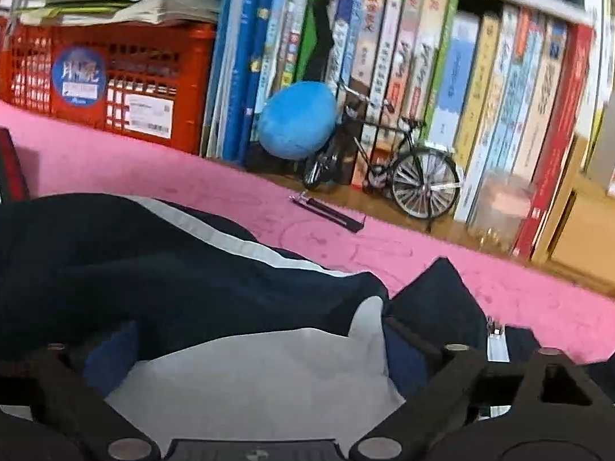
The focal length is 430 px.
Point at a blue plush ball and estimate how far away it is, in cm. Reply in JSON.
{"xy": [296, 123], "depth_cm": 36.2}
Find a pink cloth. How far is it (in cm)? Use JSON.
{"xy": [63, 156], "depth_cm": 38.3}
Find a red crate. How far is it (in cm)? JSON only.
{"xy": [123, 79], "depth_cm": 44.1}
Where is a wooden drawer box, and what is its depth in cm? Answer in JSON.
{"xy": [596, 241], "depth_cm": 30.2}
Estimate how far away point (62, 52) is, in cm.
46.5
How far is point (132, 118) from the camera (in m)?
0.453
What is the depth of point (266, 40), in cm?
38.4
